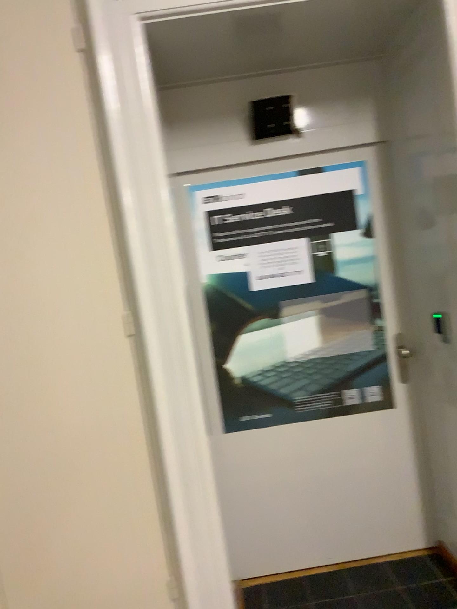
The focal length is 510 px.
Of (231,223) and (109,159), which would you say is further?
(231,223)

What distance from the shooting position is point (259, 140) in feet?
7.52

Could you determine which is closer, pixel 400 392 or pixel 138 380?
pixel 138 380

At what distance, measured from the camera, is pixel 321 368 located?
2.39 meters

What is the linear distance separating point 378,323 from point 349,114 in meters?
0.97

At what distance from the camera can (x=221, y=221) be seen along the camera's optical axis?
2.34 meters

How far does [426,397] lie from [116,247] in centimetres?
161

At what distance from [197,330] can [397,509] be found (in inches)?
58.9

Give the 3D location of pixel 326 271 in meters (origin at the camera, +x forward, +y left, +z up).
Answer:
(2.36, -0.46, 0.12)

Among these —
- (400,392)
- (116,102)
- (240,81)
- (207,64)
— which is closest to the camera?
(116,102)

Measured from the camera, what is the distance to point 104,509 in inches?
69.7

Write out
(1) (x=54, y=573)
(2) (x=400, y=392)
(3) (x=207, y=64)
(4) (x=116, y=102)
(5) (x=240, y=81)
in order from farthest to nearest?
(2) (x=400, y=392) > (5) (x=240, y=81) > (3) (x=207, y=64) > (1) (x=54, y=573) > (4) (x=116, y=102)

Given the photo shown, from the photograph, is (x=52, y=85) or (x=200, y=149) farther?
(x=200, y=149)

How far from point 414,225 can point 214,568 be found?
1.62m

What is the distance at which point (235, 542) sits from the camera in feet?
7.97

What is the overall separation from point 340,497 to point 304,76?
1970 millimetres

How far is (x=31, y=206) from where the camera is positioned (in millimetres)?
1695

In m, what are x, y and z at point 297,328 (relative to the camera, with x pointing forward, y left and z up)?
(2.38, -0.33, -0.14)

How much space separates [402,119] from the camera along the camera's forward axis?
2.26 metres

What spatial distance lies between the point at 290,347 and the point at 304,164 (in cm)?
85

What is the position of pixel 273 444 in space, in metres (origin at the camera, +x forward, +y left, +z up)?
(2.42, -0.22, -0.70)

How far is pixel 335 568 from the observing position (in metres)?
2.40

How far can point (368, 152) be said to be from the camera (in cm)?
232
